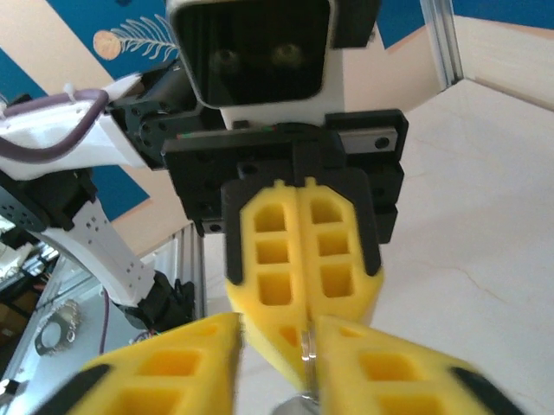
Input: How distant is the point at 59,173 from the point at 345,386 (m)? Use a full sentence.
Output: The distance from the point at 345,386 to the point at 59,173 is 0.426m.
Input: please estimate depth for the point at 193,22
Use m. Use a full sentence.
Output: By my estimate, the point at 193,22 is 0.086m from the camera.
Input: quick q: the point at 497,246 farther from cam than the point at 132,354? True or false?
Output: true
